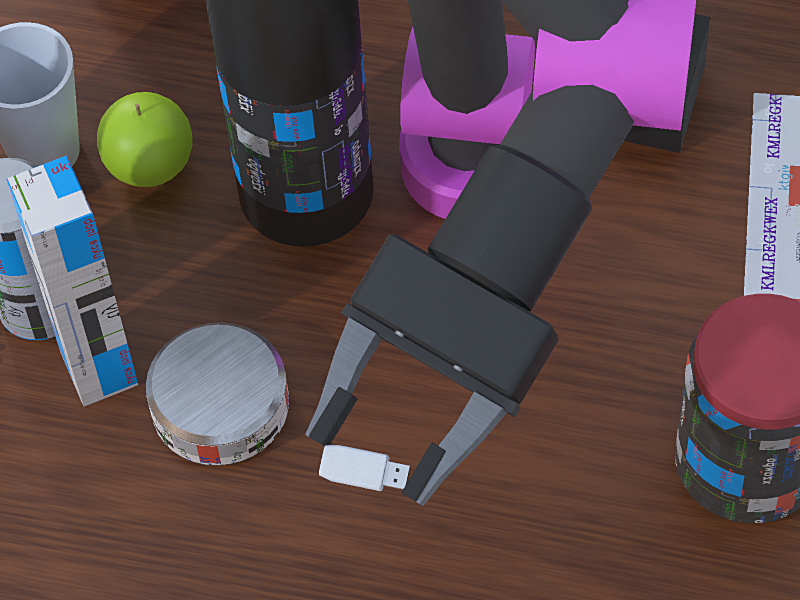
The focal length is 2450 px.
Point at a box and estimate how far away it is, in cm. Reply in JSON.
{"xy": [73, 279], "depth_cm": 139.4}
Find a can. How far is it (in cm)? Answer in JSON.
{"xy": [217, 393], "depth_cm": 147.4}
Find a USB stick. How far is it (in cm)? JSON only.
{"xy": [362, 468], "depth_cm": 120.9}
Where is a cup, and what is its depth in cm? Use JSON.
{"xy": [32, 78], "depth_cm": 158.6}
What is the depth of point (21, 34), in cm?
155.3
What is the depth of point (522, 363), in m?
1.189
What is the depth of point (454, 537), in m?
1.458
